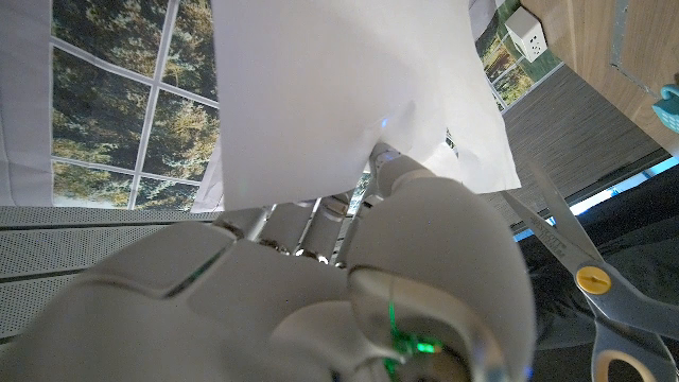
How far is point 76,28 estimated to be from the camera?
32.1cm

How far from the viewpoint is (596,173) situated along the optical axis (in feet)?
4.772

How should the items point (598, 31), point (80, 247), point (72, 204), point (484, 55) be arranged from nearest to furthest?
point (598, 31)
point (72, 204)
point (484, 55)
point (80, 247)

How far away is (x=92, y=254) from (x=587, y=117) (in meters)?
2.715

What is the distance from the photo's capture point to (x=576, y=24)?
17.43 inches

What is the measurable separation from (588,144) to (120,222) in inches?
104.02

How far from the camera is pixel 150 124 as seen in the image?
0.436 m

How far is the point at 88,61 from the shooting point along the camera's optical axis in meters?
0.346

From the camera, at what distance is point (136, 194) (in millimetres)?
521

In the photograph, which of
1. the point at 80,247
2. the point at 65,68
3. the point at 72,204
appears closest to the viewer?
the point at 65,68

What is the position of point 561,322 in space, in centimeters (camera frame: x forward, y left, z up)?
(110.0, -101.4, -52.9)

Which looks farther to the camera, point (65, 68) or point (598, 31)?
point (598, 31)

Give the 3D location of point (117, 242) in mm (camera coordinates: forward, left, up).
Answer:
(1097, 1054, -186)

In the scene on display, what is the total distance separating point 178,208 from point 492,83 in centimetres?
101.6

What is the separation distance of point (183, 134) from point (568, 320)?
5.294 feet

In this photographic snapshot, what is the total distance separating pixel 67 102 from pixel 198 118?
0.175 m

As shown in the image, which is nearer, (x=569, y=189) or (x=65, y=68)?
(x=65, y=68)

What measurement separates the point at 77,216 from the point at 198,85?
3.810 feet

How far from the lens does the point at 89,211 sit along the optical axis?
108.9cm

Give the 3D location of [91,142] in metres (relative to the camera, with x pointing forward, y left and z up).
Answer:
(0.420, 0.449, 0.093)

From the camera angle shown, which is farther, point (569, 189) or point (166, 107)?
point (569, 189)

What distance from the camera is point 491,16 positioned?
0.591m

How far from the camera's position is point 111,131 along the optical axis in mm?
419
